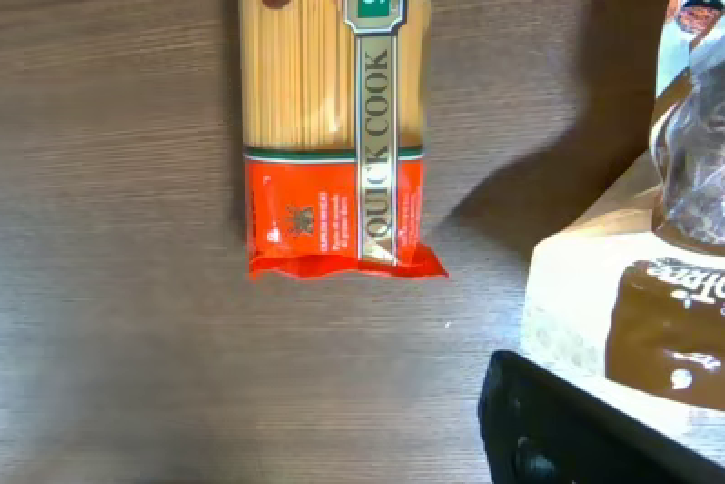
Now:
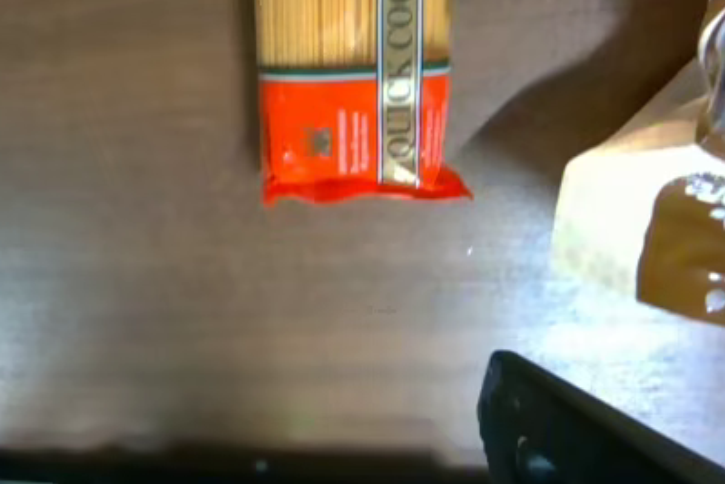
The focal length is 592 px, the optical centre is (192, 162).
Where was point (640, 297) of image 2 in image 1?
[609, 374]
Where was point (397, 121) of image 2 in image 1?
[374, 202]
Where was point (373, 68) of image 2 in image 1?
[352, 152]
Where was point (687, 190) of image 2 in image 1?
[649, 271]
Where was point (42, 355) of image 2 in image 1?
[28, 421]
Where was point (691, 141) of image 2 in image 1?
[647, 228]
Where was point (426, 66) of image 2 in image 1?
[401, 152]
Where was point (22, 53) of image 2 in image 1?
[19, 126]
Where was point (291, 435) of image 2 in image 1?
out of view
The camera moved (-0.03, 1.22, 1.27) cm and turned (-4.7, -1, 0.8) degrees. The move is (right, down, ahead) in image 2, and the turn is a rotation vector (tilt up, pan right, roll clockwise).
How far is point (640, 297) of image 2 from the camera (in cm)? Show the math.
Match in image 1: (609, 374)
Lens distortion: small
Corrected for the turn = (609, 374) rotated by (4.7, 1, -0.8) degrees = (616, 317)
Disparity in x = 616 - 640 = -24 px
Pixels from centre = 616 - 192 = 424 px
Depth = (focal length * move right - pixels from centre * move ahead) / disparity = (592 * (-0.03) - 424 * 1.27) / (-24) = (-17.76 - 538.48) / (-24) = -556.24 / (-24) = 23.2 cm
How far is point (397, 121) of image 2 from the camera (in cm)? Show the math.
Match in image 1: (374, 202)
Lens distortion: small
Corrected for the turn = (374, 202) rotated by (4.7, 1, -0.8) degrees = (385, 151)
Disparity in y = 151 - 121 = 30 px
Pixels from centre = 151 - 162 = -11 px
Depth = (focal length * move down - pixels from centre * move ahead) / disparity = (592 * 1.22 - (-11) * 1.27) / 30 = (722.24 - (-13.97)) / 30 = 736.21 / 30 = 24.5 cm
